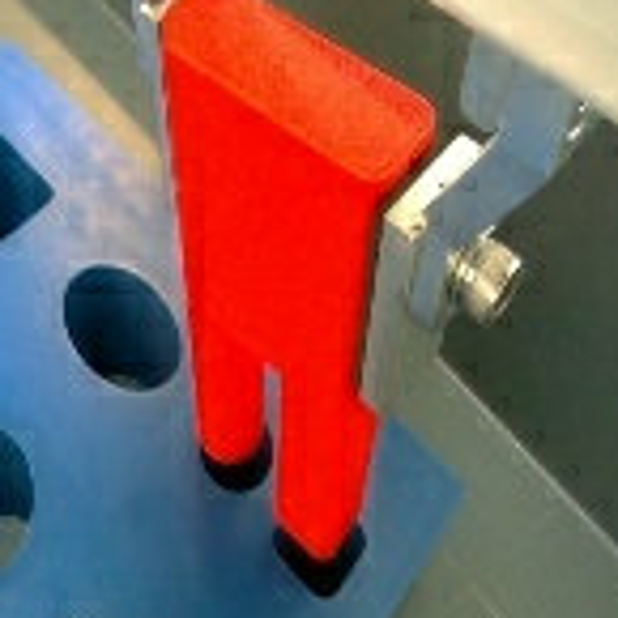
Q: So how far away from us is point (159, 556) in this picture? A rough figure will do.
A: around 18 centimeters
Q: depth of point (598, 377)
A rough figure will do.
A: around 26 centimeters
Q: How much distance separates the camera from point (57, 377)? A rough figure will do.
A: around 20 centimeters
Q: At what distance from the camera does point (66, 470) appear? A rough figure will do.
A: around 19 centimeters
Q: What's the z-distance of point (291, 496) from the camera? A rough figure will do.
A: around 16 centimeters
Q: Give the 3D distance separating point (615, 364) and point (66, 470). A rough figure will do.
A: around 20 centimeters
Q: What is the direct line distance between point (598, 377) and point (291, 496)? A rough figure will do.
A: around 15 centimeters
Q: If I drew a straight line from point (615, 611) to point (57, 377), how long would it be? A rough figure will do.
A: around 21 centimeters
